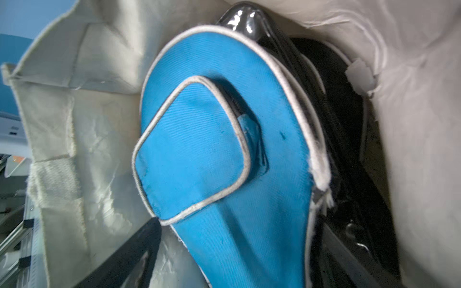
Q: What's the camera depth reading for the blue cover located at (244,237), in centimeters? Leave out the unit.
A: 10.8
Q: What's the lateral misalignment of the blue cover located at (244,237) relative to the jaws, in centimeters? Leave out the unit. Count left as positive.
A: -0.9
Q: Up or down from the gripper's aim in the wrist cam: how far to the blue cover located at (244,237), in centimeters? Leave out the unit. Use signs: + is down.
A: 1.6
